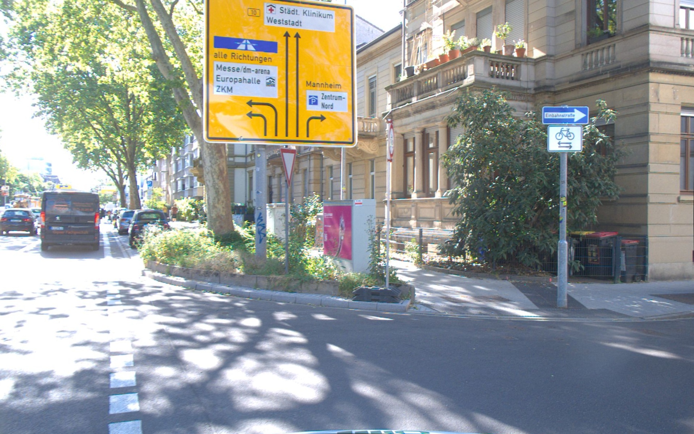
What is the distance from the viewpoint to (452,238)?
46.5 feet

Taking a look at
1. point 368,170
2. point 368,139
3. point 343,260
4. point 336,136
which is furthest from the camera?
point 368,170

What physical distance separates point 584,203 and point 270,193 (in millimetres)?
32692

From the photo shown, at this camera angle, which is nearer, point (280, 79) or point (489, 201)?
point (280, 79)

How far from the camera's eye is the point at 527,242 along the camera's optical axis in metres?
13.5

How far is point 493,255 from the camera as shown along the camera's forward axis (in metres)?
13.3

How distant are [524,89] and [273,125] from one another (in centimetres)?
766

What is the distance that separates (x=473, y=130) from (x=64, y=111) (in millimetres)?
37778

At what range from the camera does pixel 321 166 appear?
34281mm

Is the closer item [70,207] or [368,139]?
[70,207]

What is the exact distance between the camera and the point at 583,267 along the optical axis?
1310cm

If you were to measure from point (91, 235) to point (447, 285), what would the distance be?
48.9 ft

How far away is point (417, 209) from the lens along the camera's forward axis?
18742 mm

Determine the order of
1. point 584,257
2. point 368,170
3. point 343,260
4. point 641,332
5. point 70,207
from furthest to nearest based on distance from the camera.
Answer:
point 368,170 → point 70,207 → point 584,257 → point 343,260 → point 641,332

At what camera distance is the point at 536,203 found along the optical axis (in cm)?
1312

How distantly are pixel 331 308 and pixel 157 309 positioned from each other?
278 cm

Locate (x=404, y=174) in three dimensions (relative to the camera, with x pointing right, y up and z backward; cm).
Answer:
(179, 129, -2014)

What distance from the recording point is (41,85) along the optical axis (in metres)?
43.2

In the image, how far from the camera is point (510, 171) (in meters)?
13.7

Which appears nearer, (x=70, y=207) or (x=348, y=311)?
(x=348, y=311)

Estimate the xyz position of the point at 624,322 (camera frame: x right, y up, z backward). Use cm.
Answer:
(434, -166, -932)

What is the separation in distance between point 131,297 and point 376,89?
65.3ft

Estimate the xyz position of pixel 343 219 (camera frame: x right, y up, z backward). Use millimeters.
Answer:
(-184, -116, -12382)
